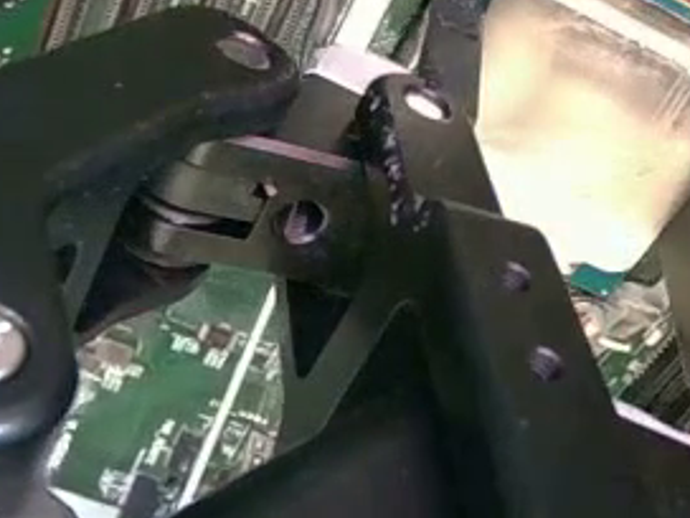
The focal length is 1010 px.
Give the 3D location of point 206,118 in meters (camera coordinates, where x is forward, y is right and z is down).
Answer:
(0.097, -0.013, -0.013)

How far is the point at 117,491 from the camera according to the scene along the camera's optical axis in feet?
0.787

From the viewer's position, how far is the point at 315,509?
0.223 ft

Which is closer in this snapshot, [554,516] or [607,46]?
[554,516]

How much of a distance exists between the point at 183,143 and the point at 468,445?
0.041 metres

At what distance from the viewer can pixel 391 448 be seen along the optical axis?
0.245 ft

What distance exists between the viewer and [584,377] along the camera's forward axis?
3.10 inches

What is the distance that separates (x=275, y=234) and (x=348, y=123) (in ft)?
0.057

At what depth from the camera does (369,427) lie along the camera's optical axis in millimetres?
77

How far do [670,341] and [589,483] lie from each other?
12.6cm

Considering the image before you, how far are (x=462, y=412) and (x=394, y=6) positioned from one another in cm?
9.1

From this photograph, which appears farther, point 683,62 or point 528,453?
point 683,62

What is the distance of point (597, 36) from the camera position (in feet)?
0.441

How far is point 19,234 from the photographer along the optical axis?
0.075 meters

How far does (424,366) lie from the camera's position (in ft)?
0.283

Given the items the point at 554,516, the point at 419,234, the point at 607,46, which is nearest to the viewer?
the point at 554,516

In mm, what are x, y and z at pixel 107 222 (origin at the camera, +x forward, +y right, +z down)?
(93, -20, -3)

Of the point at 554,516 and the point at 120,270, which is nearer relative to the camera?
the point at 554,516

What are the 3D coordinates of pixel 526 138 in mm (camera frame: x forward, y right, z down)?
(146, 27, -18)

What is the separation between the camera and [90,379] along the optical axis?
21.7 cm

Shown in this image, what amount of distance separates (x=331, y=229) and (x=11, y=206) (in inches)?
1.49

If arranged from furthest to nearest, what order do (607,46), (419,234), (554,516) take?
1. (607,46)
2. (419,234)
3. (554,516)
